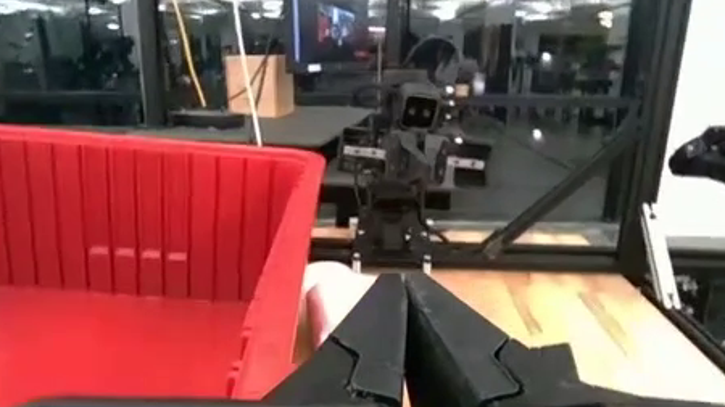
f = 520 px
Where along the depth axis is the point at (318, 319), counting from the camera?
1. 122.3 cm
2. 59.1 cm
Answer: 2
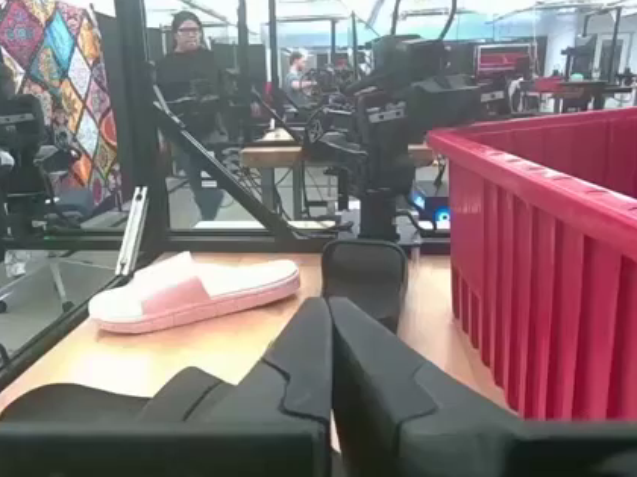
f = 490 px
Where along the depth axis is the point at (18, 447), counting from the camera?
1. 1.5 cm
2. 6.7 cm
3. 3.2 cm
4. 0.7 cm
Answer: 3
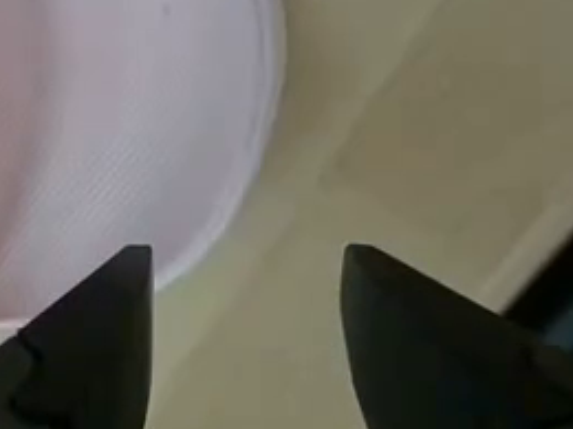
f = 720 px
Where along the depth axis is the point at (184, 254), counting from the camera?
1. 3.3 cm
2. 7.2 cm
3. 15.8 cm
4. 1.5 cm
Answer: 3
